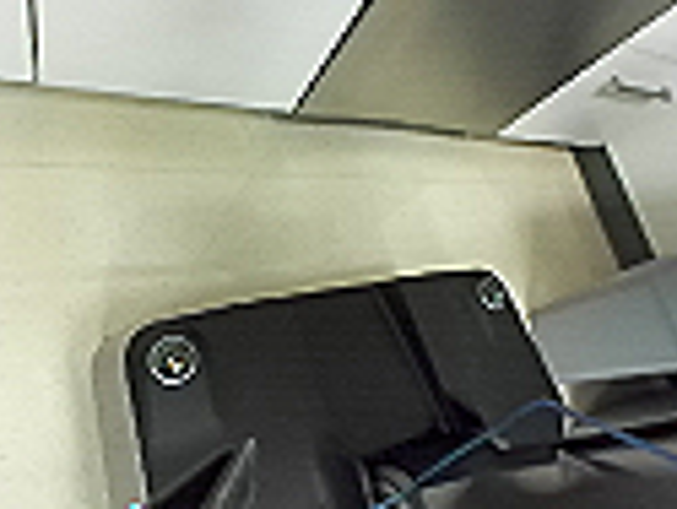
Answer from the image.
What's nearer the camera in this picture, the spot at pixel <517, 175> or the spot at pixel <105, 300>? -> Should be the spot at pixel <105, 300>.
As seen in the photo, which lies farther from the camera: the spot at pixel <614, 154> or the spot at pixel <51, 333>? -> The spot at pixel <614, 154>, by depth.
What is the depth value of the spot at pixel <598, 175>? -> The spot at pixel <598, 175> sits about 162.9 cm away.
